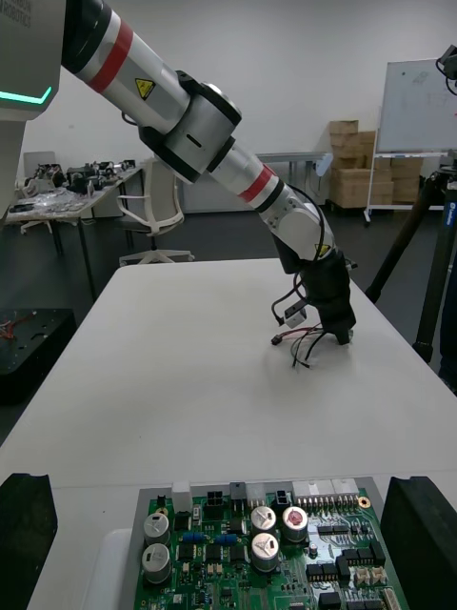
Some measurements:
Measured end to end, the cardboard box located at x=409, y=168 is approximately 13 inches.
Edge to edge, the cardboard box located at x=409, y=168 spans 8 inches.
